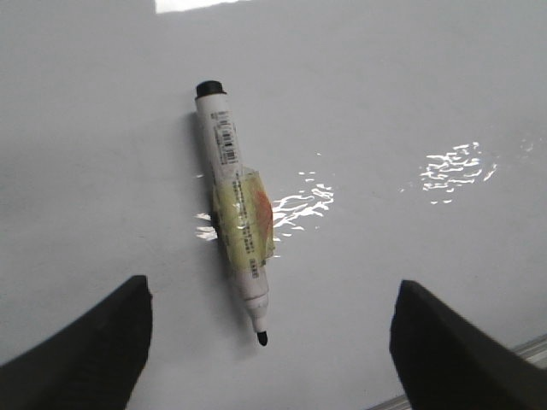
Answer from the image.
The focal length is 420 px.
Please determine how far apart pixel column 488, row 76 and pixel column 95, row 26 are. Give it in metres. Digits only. 0.226
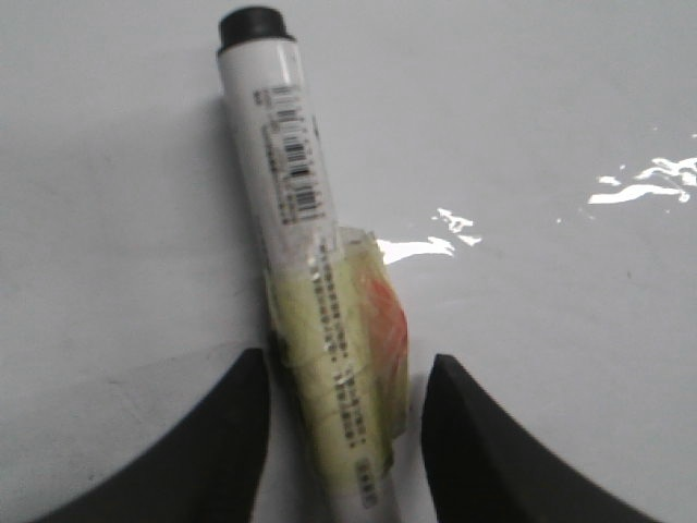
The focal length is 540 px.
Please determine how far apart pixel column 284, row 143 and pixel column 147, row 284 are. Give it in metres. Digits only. 0.049
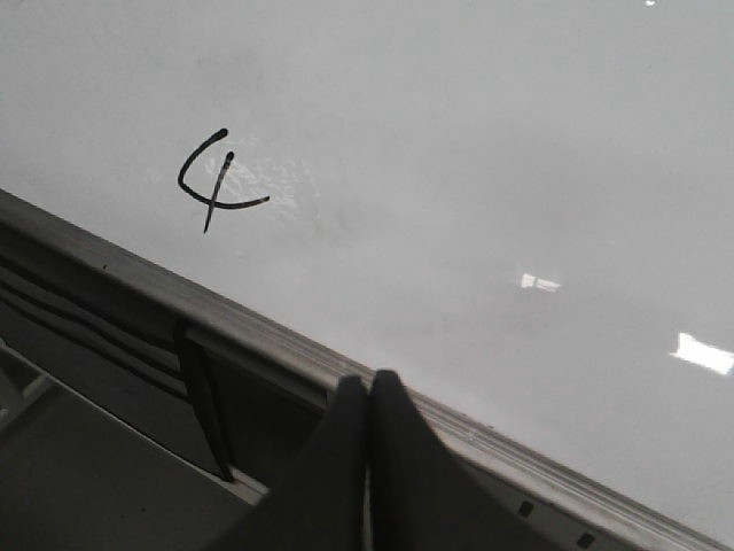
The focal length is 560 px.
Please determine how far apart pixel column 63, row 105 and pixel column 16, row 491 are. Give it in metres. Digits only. 1.032
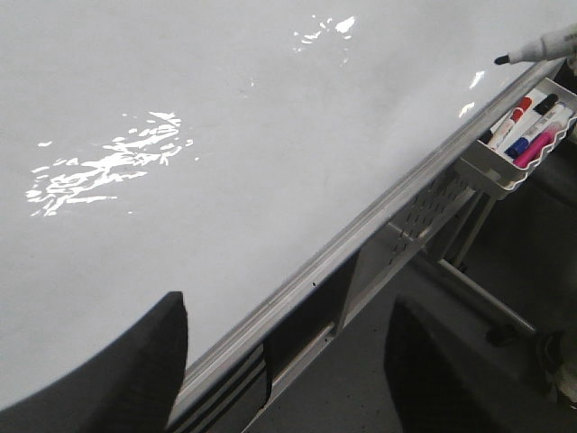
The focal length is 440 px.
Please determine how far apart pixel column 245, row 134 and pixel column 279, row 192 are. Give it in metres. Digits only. 0.044
